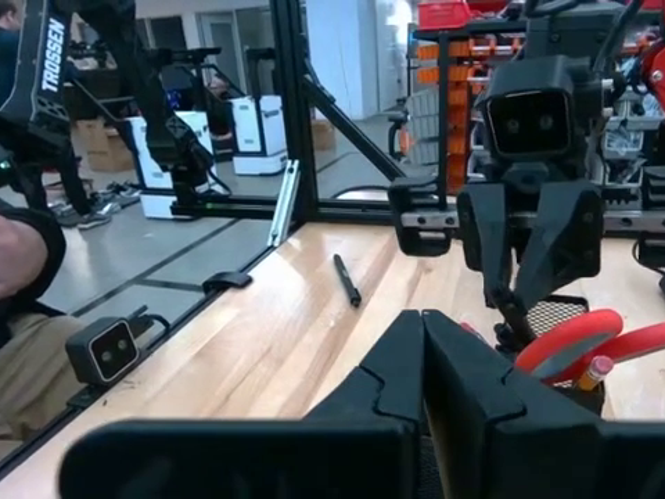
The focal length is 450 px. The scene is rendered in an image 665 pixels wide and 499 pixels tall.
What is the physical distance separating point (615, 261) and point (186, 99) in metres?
3.716

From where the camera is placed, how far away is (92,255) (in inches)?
117.49

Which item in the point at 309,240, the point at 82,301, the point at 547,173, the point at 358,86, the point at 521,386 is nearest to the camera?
the point at 521,386

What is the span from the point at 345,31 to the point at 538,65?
16.095ft

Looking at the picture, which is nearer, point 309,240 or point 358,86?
point 309,240

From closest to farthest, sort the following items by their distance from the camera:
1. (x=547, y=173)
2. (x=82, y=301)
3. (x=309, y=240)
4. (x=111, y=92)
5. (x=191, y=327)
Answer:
(x=547, y=173) < (x=191, y=327) < (x=309, y=240) < (x=82, y=301) < (x=111, y=92)

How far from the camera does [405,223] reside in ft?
0.990

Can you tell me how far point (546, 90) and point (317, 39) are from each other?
494.1 cm

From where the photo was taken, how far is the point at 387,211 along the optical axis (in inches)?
29.62

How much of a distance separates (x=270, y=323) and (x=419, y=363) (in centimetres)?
43.2

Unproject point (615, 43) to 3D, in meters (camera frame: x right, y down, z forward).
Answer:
(0.174, -0.126, 0.259)

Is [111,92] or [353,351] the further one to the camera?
[111,92]

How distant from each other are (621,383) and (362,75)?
15.838 ft

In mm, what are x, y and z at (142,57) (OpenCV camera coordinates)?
(-283, -287, 700)

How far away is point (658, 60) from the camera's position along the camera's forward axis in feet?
1.246

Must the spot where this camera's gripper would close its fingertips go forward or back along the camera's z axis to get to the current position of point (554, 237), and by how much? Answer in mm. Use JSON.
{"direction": "forward", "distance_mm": 105}

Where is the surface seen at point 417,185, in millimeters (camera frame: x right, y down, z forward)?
(56, -42, 291)

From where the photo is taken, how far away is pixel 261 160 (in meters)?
3.841

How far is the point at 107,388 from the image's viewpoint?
41.6 cm

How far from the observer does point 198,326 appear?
0.503m

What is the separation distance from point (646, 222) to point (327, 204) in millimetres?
608

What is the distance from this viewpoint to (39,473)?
1.107 ft

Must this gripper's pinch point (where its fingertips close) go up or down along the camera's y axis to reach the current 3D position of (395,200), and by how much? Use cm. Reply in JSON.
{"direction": "up", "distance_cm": 5.2}

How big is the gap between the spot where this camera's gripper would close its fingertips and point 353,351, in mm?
333

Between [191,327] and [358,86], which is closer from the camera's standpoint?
[191,327]

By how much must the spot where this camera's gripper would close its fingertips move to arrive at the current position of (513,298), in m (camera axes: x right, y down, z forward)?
(0.063, 0.003, 0.094)

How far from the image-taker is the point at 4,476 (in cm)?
33.9
